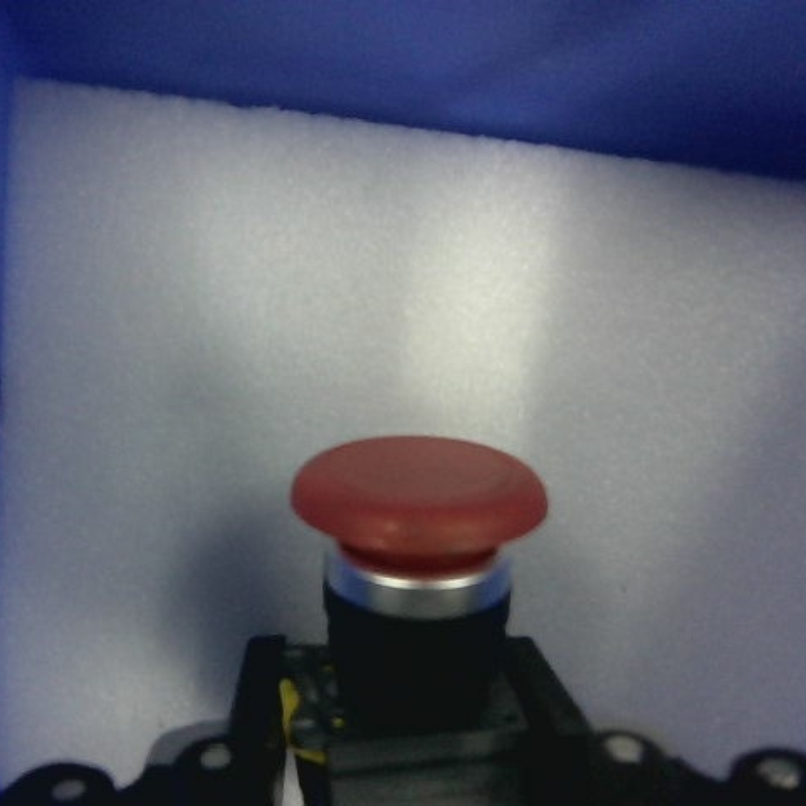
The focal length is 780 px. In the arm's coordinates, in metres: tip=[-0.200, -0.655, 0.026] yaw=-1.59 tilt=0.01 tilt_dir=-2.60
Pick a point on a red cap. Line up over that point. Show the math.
Red cap: at (410, 504)
Going straight down, the gripper lands at: (391, 684)
Offset right in the image ≈ 0.002 m
Offset up in the image ≈ 0.046 m
Image right, in the arm's axes = (cos(yaw), sin(yaw)) = (cos(-1.59), sin(-1.59)) = (-0.019, -1.000)
Image up, in the arm's axes = (-sin(yaw), cos(yaw)) = (1.000, -0.019)
Move = offset right · image right + offset up · image up = 0.002 · (-0.019, -1.000) + 0.046 · (1.000, -0.019) = (0.046, -0.003) m
Target = tip + move = (-0.200, -0.655) + (0.046, -0.003) = (-0.154, -0.658) m
Length of the move = √(0.046² + (-0.003)²) = 0.046 m
Lined up to begin with (within 0.02 m)? 0.046 ≥ 0.02, so no
